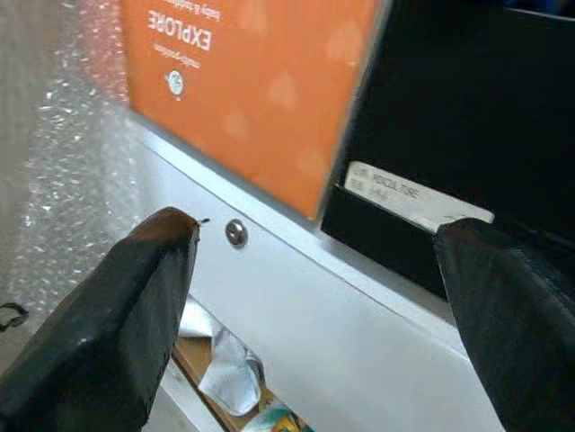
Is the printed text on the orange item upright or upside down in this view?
Upside down
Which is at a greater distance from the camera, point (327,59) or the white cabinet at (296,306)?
white cabinet at (296,306)
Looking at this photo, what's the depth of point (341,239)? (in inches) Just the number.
7
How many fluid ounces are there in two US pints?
Two US pints contain 32 US fluid ounces.
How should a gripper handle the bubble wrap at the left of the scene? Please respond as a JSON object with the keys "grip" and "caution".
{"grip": "pinch a loose fold gently", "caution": "avoid squeezing hard, as the bubbles may burst"}
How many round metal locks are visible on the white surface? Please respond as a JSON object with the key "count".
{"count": 1}
